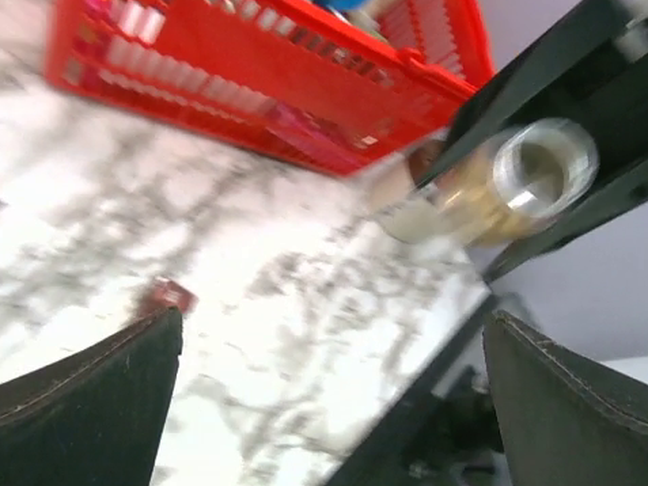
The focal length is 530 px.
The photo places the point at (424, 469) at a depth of 61.1cm.
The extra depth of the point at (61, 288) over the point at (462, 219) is 20.1cm.
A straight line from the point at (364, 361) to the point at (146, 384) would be 52.6cm long.
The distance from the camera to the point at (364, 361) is 63.2cm.
